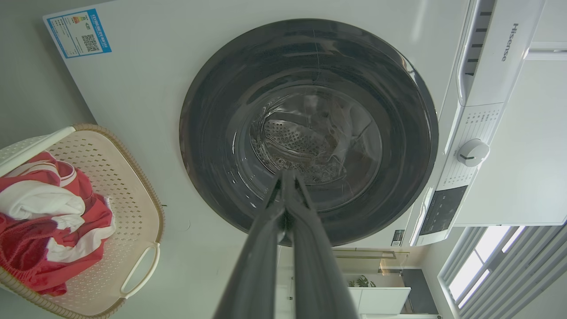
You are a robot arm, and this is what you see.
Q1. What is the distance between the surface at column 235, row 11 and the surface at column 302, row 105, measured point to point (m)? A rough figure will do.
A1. Approximately 0.19 metres

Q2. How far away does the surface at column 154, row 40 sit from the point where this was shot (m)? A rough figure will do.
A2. Approximately 0.36 metres

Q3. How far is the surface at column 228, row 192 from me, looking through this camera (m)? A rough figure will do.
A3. Approximately 0.50 metres

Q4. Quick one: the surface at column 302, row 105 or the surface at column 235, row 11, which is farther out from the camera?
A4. The surface at column 302, row 105

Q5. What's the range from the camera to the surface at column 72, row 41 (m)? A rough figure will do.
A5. Approximately 0.36 metres

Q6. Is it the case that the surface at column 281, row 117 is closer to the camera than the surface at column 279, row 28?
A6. Nope

